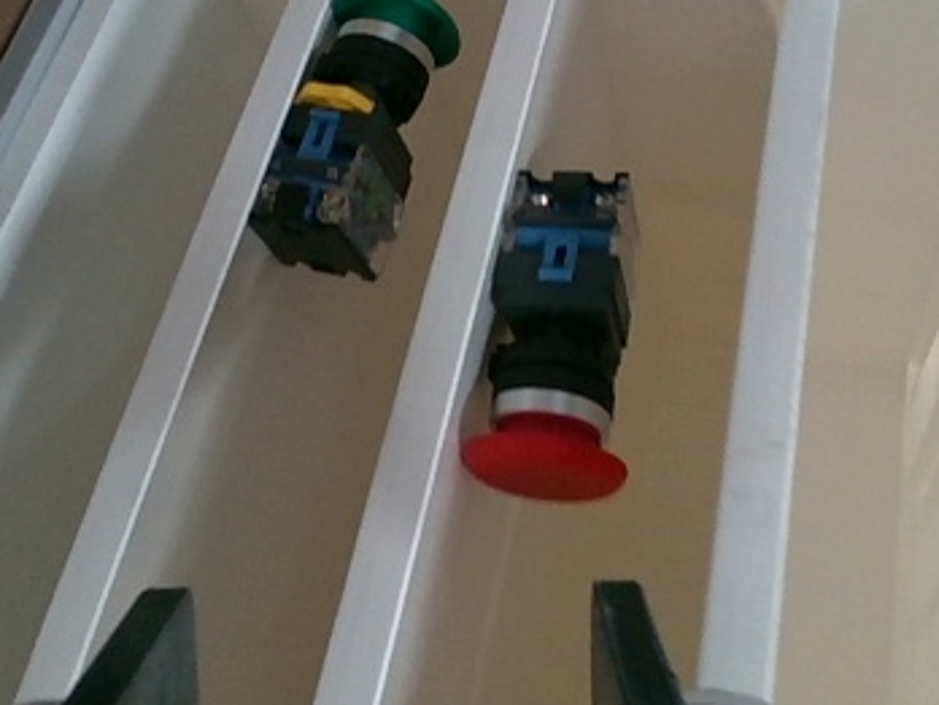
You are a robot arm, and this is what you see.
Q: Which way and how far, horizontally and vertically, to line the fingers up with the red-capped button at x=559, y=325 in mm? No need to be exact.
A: right by 34, up by 34
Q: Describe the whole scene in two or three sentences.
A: Two push-button switches with black and blue bodies, one with a green cap and one with a red cap, lie in a bin or tray split into long sections by white dividers. The floor of the sections looks beige. Two dark gripper fingers reach in from the bottom edge of the view.
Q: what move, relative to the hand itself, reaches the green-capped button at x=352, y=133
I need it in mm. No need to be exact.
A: left by 19, up by 80, forward by 117
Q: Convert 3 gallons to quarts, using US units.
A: 12 quarts
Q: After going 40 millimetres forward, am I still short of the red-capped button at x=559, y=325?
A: Yes.
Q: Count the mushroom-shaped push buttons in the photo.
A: Two buttons
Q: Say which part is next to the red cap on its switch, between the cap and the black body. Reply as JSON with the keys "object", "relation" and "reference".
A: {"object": "silver ring", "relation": "next to", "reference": "red cap"}
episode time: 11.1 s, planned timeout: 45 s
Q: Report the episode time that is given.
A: The episode time is 11.1 s.
